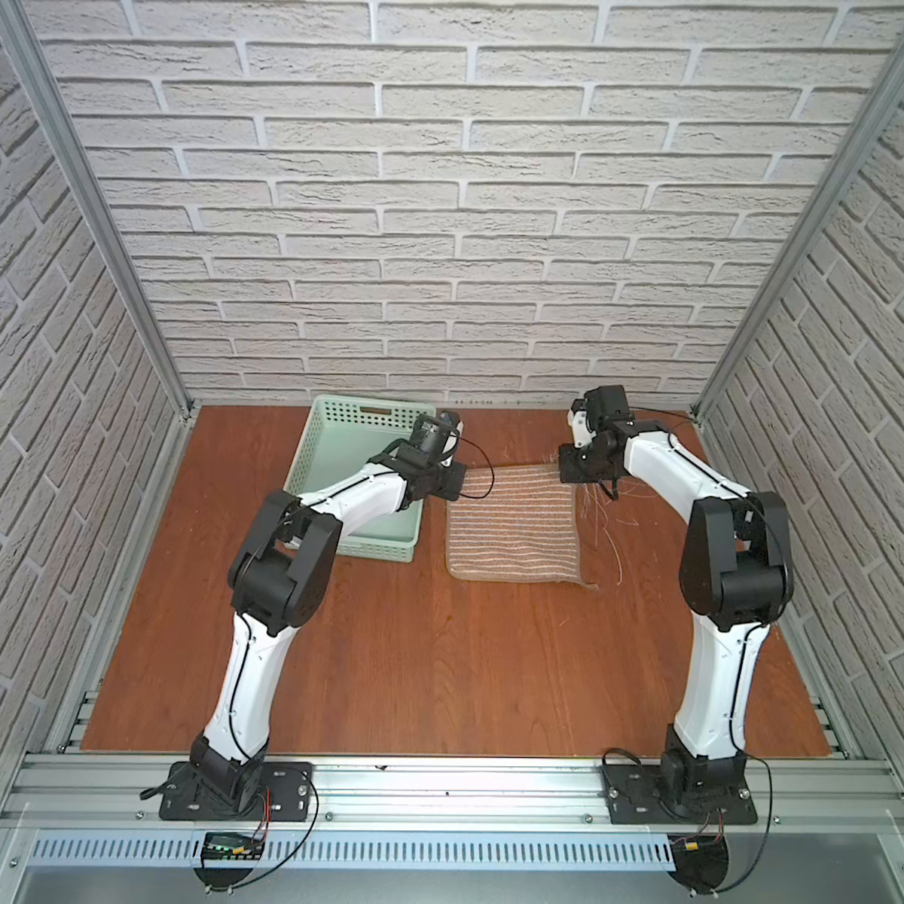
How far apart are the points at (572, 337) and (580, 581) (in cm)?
50.1
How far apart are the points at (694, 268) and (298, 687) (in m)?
1.009
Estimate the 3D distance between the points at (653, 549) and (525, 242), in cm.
60.7
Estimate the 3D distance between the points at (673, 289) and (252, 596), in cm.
93.5
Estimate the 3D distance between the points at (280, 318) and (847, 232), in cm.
98.5
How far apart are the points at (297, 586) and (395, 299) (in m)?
0.670
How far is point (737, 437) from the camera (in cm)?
115.2
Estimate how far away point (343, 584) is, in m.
0.965
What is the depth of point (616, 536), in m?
1.025
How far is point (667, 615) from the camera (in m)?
0.926
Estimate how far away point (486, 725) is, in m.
0.818
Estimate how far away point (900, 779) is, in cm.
76.8
